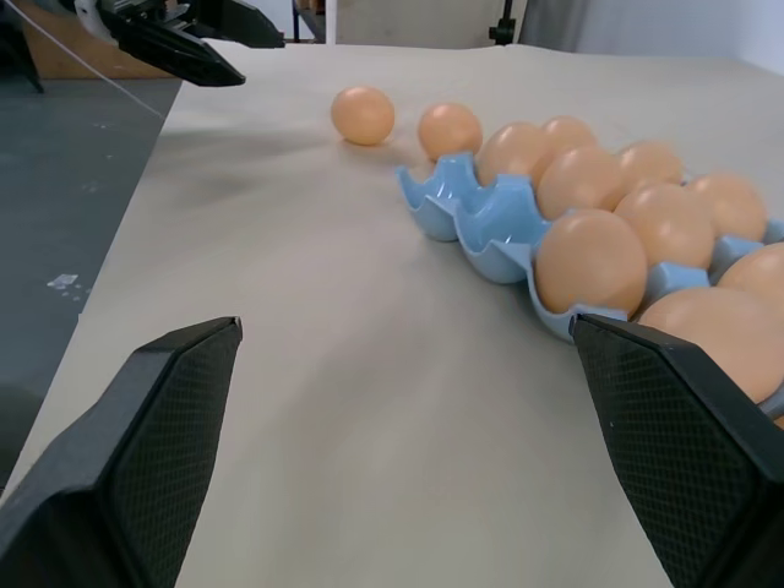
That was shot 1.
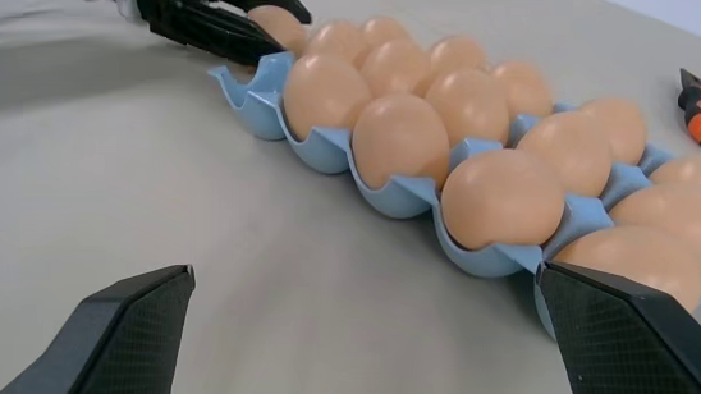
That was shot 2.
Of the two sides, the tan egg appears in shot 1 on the right.
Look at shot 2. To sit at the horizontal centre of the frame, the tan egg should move left.
